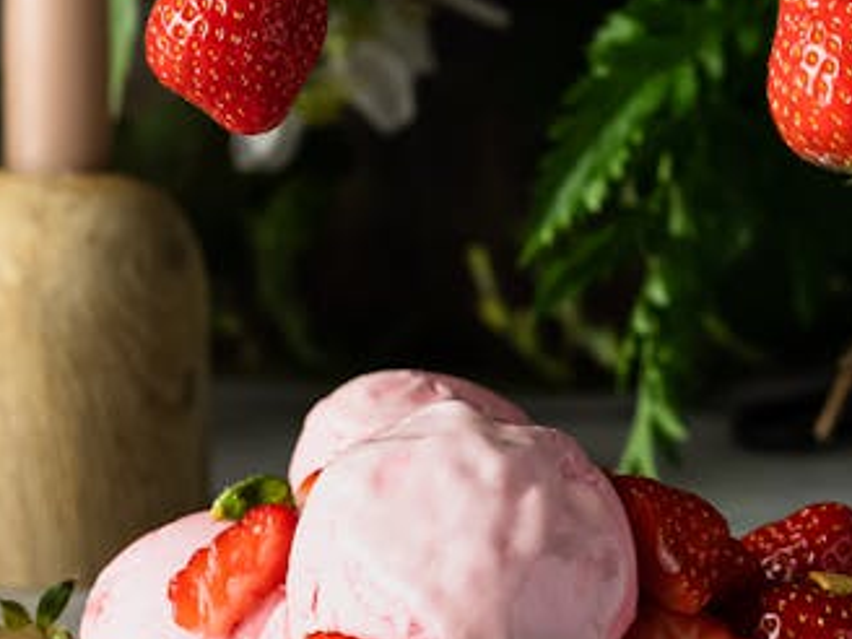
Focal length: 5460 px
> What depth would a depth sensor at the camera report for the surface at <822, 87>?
96.3 centimetres
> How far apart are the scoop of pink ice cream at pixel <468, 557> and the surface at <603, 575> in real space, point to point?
2.7 centimetres
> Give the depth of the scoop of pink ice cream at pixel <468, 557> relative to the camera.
94.4 centimetres
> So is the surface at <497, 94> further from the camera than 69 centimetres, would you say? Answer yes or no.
yes
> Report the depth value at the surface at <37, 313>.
117.6 centimetres
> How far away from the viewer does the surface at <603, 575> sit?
95.7 centimetres
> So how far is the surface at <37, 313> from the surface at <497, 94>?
28.6 centimetres
